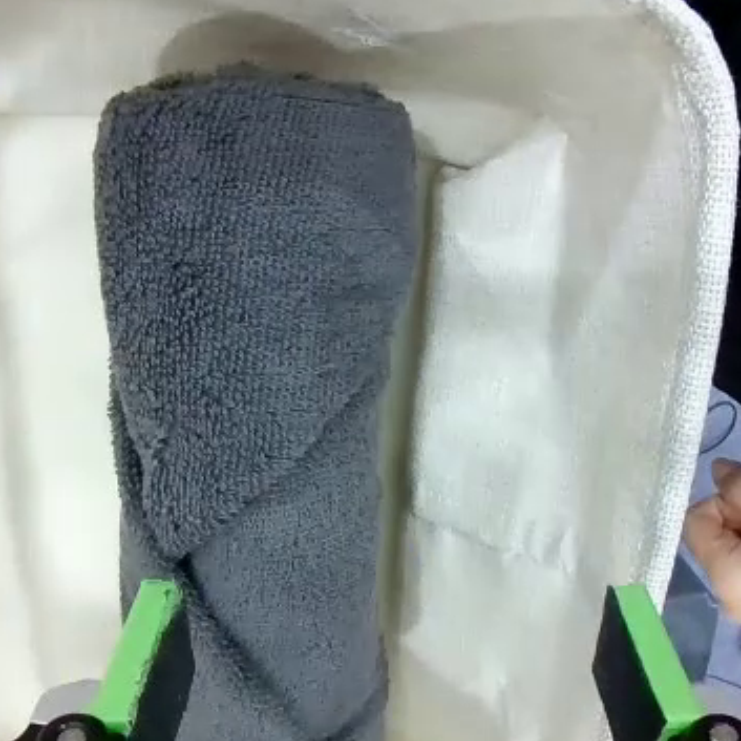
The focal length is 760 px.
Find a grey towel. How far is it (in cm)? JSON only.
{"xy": [257, 231], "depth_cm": 15.5}
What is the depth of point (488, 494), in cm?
23.9
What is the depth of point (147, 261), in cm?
14.9
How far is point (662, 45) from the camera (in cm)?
13.0
